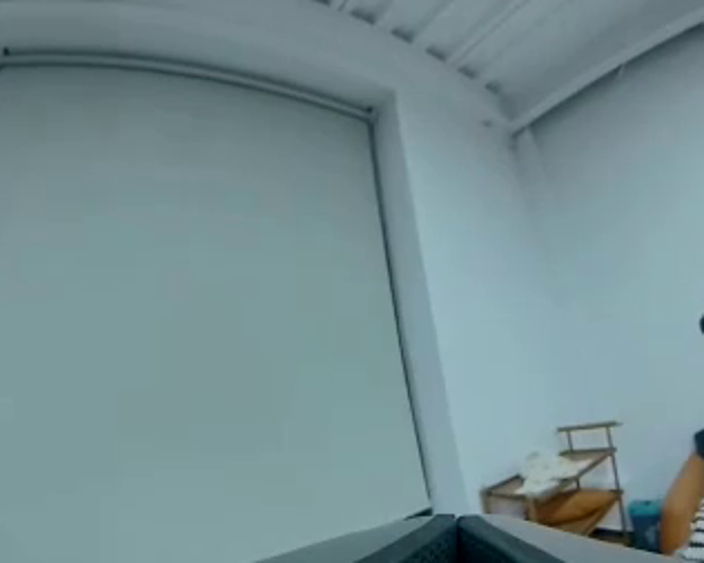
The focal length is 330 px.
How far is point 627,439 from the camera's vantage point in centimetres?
127.0

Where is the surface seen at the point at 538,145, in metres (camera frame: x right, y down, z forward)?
(1.175, -0.969, 2.016)

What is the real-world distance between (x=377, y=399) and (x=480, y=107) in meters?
1.78

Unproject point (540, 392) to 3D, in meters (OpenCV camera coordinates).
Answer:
(0.904, 0.530, 1.398)

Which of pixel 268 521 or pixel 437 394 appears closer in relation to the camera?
pixel 268 521

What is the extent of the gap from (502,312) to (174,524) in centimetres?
151.4

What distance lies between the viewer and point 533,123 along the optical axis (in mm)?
2066

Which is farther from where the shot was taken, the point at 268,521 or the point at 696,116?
the point at 696,116

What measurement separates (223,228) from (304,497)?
38.57 inches

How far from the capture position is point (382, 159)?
1.67 metres

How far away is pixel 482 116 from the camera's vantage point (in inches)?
77.02

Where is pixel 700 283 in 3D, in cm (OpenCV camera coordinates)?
(163.1, -8.1, 108.1)

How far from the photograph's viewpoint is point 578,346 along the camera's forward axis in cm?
161.7

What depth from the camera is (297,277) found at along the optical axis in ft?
4.32

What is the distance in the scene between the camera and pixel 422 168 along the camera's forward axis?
1535 mm

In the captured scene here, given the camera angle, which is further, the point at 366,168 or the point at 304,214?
the point at 366,168

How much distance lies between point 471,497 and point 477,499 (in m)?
0.04

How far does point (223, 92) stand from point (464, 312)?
141.0 cm

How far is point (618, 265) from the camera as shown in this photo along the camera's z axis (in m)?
1.47

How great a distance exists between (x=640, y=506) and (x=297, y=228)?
6.847 feet

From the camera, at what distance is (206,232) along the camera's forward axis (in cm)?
122.6
